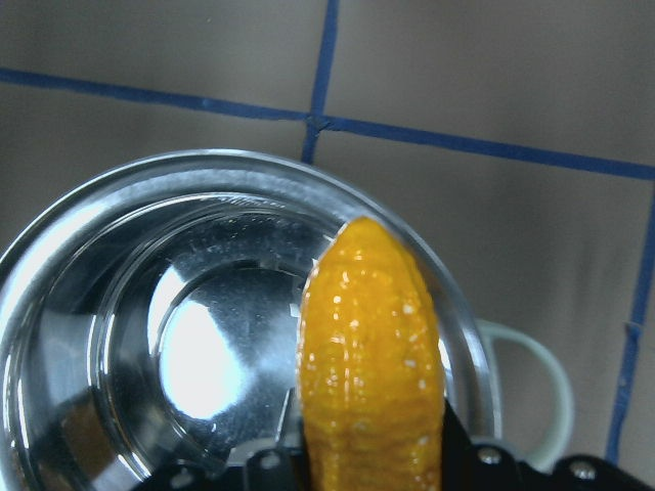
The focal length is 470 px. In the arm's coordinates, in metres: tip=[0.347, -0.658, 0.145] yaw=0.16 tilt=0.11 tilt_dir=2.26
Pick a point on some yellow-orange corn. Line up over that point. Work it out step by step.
Yellow-orange corn: pixel (369, 362)
Going straight down, the gripper lands at: (365, 420)
Gap right in the image ≈ 0.001 m
Gap up in the image ≈ 0.029 m
Image right, in the arm's axes = (cos(yaw), sin(yaw)) = (cos(0.16), sin(0.16)) = (0.987, 0.159)
Image up, in the arm's axes = (-sin(yaw), cos(yaw)) = (-0.159, 0.987)
Move = gap right × image right + gap up × image up = 0.001 × (0.987, 0.159) + 0.029 × (-0.159, 0.987) = (-0.004, 0.029) m
Target = tip + move = (0.347, -0.658) + (-0.004, 0.029) = (0.343, -0.629) m
Distance to move = √((-0.004)² + 0.029²) = 0.029 m
Lined up before moving (within 0.02 m)? 0.029 ≥ 0.02, so no
